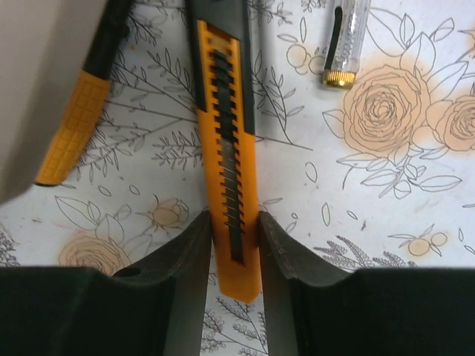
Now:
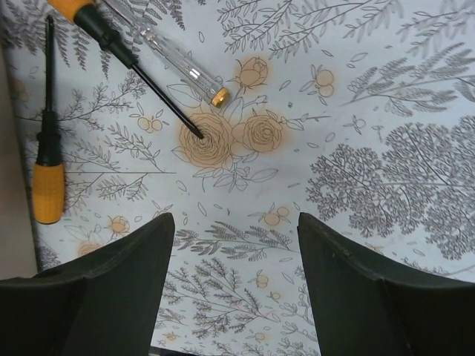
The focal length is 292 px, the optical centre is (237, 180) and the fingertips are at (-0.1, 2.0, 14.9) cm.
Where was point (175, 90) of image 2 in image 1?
[376, 18]
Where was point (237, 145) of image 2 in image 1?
[425, 131]
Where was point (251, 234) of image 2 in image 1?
[380, 263]
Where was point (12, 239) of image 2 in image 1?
out of view
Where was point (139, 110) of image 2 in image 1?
[299, 32]
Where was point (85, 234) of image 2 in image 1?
[94, 218]
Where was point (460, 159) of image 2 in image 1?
out of view
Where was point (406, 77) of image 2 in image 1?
out of view
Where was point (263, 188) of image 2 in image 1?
[430, 202]
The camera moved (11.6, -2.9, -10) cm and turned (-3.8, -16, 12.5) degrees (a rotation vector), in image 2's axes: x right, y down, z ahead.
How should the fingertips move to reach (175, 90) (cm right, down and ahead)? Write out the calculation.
Match in image 1: (376, 18)
Lens distortion: small
With the camera's turn undone = (376, 18) rotated by (3.8, 16, -12.5) degrees = (450, -85)
Disparity in x = 450 - 175 = 275 px
Pixels from centre = 450 - 237 = 213 px
Depth = (focal length × move right - pixels from centre × move ahead) / disparity = (292 × 11.6 - 213 × (-10)) / 275 = (3387.2 - (-2130)) / 275 = 5517.2 / 275 = 20.1 cm
Right of the camera = (x - centre x) × depth / focal length = (175 - 237) × 20.1 / 292 = -4.3 cm
Down from the camera = (y - centre y) × depth / focal length = (90 - 180) × 20.1 / 292 = -6.2 cm
From the fingertips = (right, down, depth) - fingertips = (-4.3, -6.2, 20.1) - (-0.1, 2.0, 14.9) = (-4.2, -8.2, 5.2) cm
If I closed now, would that point be between the fingertips? no
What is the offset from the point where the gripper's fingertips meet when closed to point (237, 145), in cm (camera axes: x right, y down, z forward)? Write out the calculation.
Match in image 1: (425, 131)
Lens distortion: small
With the camera's turn undone = (425, 131) rotated by (3.8, 16, -12.5) degrees = (552, 33)
Disparity in x = 552 - 237 = 315 px
Pixels from centre = 552 - 237 = 315 px
Depth = (focal length × move right - pixels from centre × move ahead) / disparity = (292 × 11.6 - 315 × (-10)) / 315 = (3387.2 - (-3150)) / 315 = 6537.2 / 315 = 20.8 cm
Right of the camera = (x - centre x) × depth / focal length = (237 - 237) × 20.8 / 292 = 0.0 cm
Down from the camera = (y - centre y) × depth / focal length = (145 - 180) × 20.8 / 292 = -2.5 cm
From the fingertips = (right, down, depth) - fingertips = (0.0, -2.5, 20.8) - (-0.1, 2.0, 14.9) = (0.1, -4.5, 5.9) cm
If I closed now, would that point be between the fingertips? no
